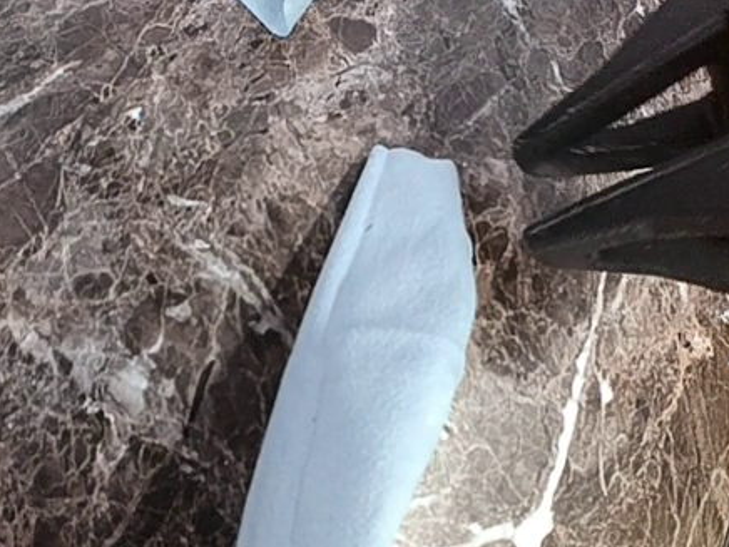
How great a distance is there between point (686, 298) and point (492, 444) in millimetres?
116

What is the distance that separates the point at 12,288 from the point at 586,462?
188mm

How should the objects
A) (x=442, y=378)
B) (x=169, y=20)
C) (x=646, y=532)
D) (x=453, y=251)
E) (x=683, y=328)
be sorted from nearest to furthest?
(x=442, y=378) < (x=453, y=251) < (x=169, y=20) < (x=646, y=532) < (x=683, y=328)

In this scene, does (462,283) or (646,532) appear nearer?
(462,283)

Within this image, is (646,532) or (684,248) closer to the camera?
(684,248)

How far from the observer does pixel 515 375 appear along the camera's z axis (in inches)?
7.04

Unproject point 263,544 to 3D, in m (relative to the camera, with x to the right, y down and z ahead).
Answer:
(-0.021, 0.056, 0.109)

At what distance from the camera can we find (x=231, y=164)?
16.1 centimetres

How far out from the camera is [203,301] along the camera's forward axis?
0.492ft

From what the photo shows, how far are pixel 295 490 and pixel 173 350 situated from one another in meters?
0.056

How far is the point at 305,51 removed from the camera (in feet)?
0.586

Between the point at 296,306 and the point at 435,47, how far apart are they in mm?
109

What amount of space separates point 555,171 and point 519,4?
4.11 inches

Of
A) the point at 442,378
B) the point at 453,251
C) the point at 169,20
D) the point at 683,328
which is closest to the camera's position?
the point at 442,378

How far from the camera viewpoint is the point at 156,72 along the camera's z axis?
0.522 ft

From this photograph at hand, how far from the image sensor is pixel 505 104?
0.666 ft

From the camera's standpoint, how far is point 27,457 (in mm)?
124

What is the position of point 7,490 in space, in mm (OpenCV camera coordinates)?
(-92, 55, 120)

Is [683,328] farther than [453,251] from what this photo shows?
Yes

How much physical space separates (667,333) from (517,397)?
81mm

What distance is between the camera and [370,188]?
0.530ft

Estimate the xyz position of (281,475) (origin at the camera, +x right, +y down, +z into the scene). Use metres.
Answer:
(-0.017, 0.042, 0.113)

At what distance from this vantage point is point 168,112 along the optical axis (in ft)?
0.518
